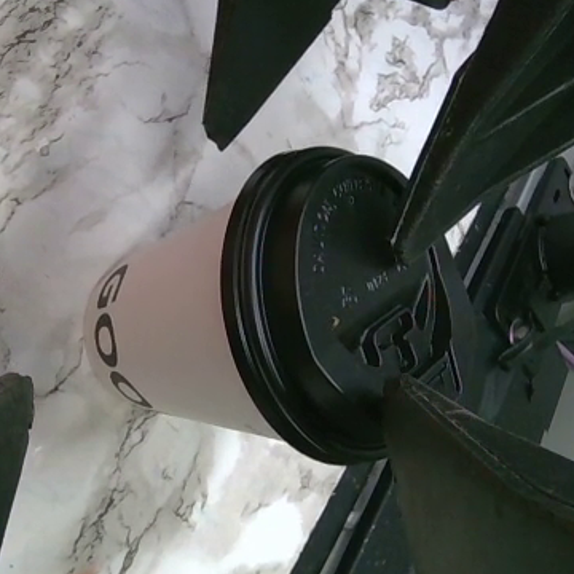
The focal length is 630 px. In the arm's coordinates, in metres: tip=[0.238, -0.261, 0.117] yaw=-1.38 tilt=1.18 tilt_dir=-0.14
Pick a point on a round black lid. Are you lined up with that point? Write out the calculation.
Round black lid: pixel (324, 313)
Spot straight below the gripper: (38, 403)
Gap right in the picture ≈ 0.022 m
Gap up in the picture ≈ 0.017 m
Picture right, in the arm's axes = (cos(yaw), sin(yaw)) = (cos(-1.38), sin(-1.38)) = (0.190, -0.982)
Picture up, in the arm's axes = (-sin(yaw), cos(yaw)) = (0.982, 0.190)
Move = gap right × picture right + gap up × picture up = 0.022 × (0.190, -0.982) + 0.017 × (0.982, 0.190) = (0.021, -0.018) m
Goal = tip + move = (0.238, -0.261) + (0.021, -0.018) = (0.259, -0.279) m
Length of the move = √(0.021² + (-0.018)²) = 0.028 m
Lined up (within 0.02 m)? 0.028 ≥ 0.02, so no
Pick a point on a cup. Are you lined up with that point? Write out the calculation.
Cup: pixel (267, 321)
Spot straight below the gripper: (38, 403)
Gap right in the picture ≈ 0.010 m
Gap up in the picture ≈ 0.015 m
Picture right, in the arm's axes = (cos(yaw), sin(yaw)) = (cos(-1.38), sin(-1.38)) = (0.190, -0.982)
Picture up, in the arm's axes = (-sin(yaw), cos(yaw)) = (0.982, 0.190)
Move = gap right × picture right + gap up × picture up = 0.010 × (0.190, -0.982) + 0.015 × (0.982, 0.190) = (0.017, -0.007) m
Goal = tip + move = (0.238, -0.261) + (0.017, -0.007) = (0.255, -0.268) m
Length of the move = √(0.017² + (-0.007)²) = 0.018 m
Lined up (within 0.02 m)? 0.018 < 0.02, so yes
